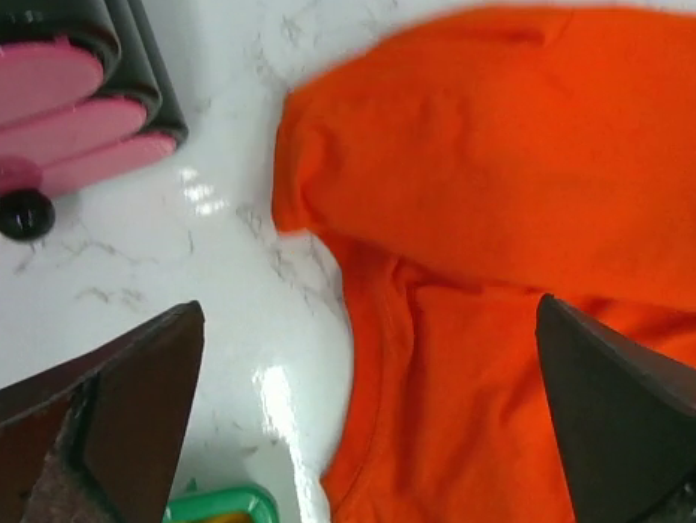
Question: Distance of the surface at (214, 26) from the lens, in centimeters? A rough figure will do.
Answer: 38 cm.

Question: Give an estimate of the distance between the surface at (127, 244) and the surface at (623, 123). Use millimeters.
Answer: Best guess: 326 mm.

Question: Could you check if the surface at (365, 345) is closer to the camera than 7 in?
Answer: no

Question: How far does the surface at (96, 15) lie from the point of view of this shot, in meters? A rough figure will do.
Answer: The surface at (96, 15) sits about 0.21 m away.

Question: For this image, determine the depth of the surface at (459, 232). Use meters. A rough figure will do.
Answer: The surface at (459, 232) sits about 0.36 m away.

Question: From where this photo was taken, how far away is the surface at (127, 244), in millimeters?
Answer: Somewhere near 364 mm.

